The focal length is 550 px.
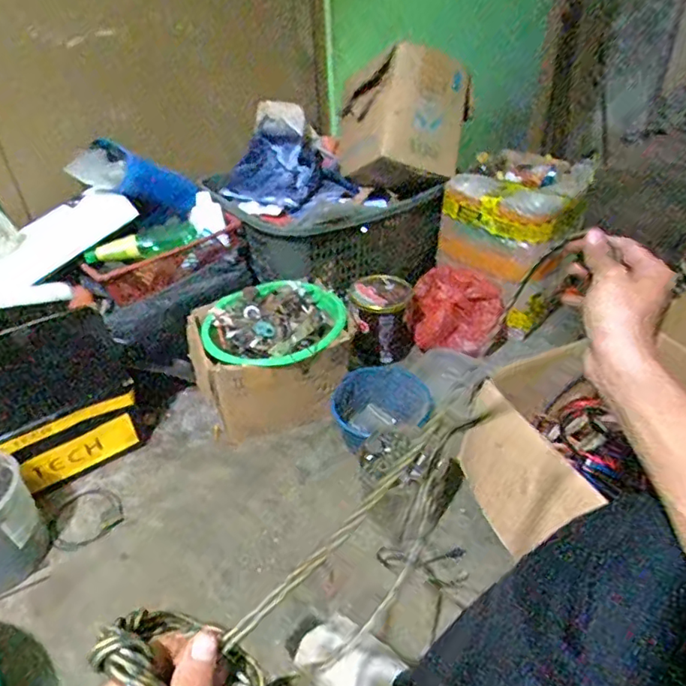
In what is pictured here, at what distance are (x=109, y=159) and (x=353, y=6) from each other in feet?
2.46

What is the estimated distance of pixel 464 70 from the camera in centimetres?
122.0

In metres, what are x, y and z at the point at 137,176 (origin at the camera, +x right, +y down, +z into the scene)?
(-0.420, -0.340, 1.116)

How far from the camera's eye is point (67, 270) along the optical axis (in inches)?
42.14

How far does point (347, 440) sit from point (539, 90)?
794 mm

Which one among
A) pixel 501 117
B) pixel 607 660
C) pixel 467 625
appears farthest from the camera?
pixel 501 117

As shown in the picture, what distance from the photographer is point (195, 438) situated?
1.12 metres

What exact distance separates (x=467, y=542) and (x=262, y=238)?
0.74m

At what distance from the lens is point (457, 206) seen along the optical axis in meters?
1.24

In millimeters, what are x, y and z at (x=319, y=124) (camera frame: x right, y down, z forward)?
(-66, -606, 1512)

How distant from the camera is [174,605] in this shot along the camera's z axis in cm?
81.0

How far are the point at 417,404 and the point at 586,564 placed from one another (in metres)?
0.63

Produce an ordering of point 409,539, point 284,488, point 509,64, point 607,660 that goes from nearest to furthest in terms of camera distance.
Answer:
point 607,660, point 409,539, point 284,488, point 509,64

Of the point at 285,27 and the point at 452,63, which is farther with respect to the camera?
the point at 285,27

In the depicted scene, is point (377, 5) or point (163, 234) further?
point (377, 5)

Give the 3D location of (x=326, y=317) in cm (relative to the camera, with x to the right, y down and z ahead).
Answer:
(-3.4, -5.2, 110.1)

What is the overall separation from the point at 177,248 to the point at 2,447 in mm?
504

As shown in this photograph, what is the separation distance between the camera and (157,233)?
1144mm

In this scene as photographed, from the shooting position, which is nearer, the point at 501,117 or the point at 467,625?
the point at 467,625

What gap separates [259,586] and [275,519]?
120 millimetres

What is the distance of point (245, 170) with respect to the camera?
4.572 feet

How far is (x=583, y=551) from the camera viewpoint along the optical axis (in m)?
0.49

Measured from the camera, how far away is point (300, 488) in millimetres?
991
